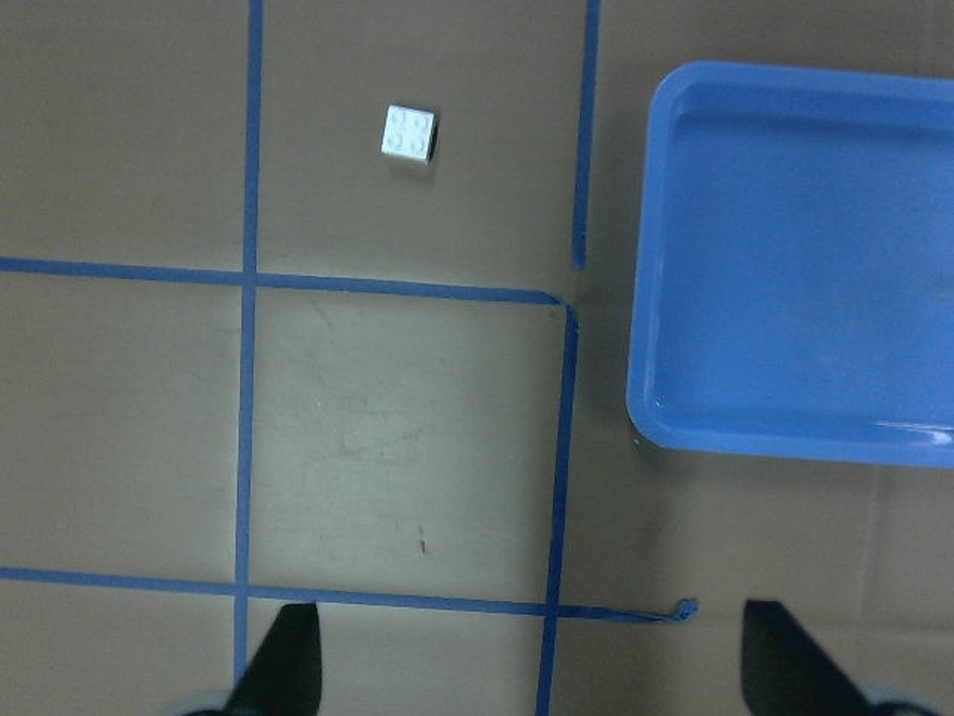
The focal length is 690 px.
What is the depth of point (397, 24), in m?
0.482
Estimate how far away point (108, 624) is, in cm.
53.7
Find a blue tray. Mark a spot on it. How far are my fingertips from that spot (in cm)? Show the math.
Where the fingertips would meet: at (534, 608), depth: about 16.0 cm
Blue tray: at (793, 313), depth: about 50.5 cm
Ahead = object depth - fingertip depth = 50.5 - 16.0 = 34.5 cm
Right of the fingertips: about 21.5 cm
Down from the fingertips: about -9.0 cm
Straight-line distance = sqrt(ahead^2 + right^2 + down^2) = sqrt(34.5^2 + 21.5^2 + (-9.0)^2) = 41.6 cm
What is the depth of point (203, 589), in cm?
53.3
